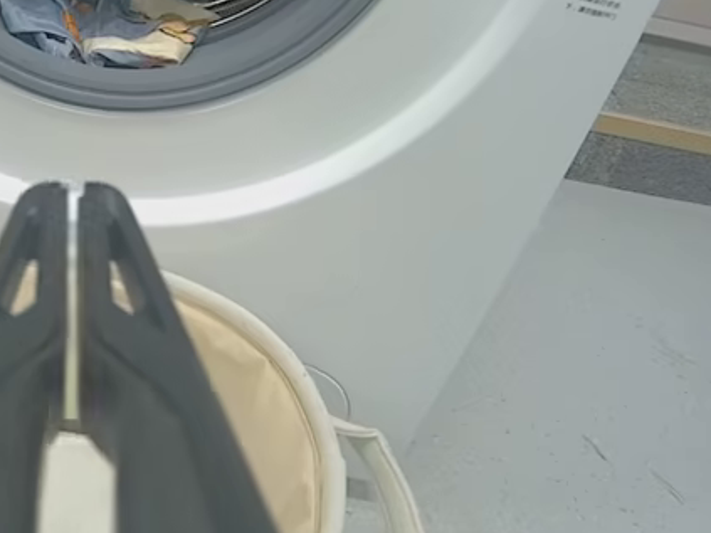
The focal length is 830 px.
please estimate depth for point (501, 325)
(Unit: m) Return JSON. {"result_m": 1.00}
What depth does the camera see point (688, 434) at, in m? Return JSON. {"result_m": 0.99}
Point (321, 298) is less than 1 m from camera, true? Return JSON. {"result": true}
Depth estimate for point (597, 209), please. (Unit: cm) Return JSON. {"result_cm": 129}
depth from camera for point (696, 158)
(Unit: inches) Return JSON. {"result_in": 54}
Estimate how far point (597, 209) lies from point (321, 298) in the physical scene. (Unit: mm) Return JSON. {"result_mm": 784}
